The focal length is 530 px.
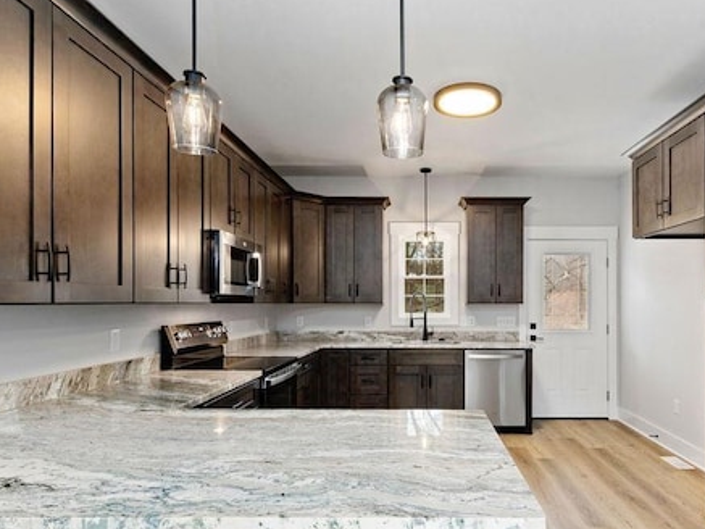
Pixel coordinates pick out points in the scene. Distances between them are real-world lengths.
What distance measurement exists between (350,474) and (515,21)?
2.09 metres

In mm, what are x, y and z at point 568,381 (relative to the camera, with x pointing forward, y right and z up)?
(5291, 2277, -1230)

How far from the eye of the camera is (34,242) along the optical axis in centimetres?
177

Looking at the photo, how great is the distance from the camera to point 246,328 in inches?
187

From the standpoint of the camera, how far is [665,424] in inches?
167

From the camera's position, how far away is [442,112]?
3.38 metres

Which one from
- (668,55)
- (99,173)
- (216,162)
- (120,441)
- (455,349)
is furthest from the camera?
(455,349)

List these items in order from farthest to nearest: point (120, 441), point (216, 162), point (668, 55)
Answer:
point (216, 162), point (668, 55), point (120, 441)

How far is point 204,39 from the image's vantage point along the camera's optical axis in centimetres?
270

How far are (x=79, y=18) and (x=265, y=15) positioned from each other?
74 cm

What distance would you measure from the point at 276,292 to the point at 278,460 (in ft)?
11.0

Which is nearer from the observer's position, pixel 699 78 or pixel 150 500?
pixel 150 500

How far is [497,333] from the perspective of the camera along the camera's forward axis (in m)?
5.30

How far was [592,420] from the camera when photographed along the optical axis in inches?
205

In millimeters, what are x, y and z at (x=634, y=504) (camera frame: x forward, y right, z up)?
(3062, 1768, -1501)

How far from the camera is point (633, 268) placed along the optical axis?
16.3 ft

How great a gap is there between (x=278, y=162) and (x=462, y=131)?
1886mm

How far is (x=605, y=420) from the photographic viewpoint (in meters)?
5.18

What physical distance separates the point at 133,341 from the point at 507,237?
3.52 m

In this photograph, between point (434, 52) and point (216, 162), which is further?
point (216, 162)

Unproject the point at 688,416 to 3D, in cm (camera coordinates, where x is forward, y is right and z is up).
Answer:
(390, 268, -122)

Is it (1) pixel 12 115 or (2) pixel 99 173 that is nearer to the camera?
(1) pixel 12 115

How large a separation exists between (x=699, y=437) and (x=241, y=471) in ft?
12.8
